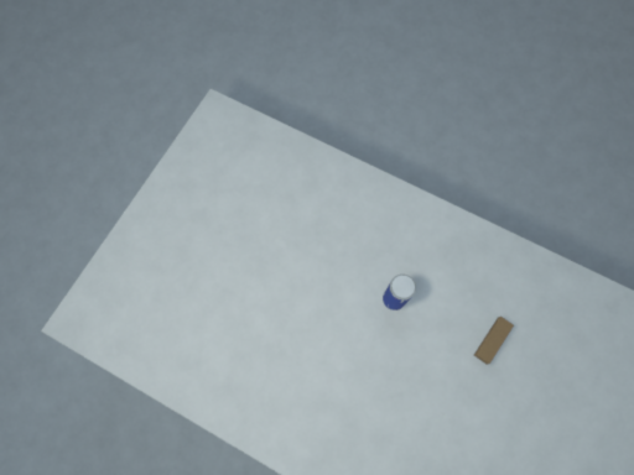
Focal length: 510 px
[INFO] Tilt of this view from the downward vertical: 18°
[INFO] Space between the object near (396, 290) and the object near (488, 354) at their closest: 18 cm
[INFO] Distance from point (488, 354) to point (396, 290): 26 cm
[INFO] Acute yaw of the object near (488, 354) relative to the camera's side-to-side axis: 53°
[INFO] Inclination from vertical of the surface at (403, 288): 90°
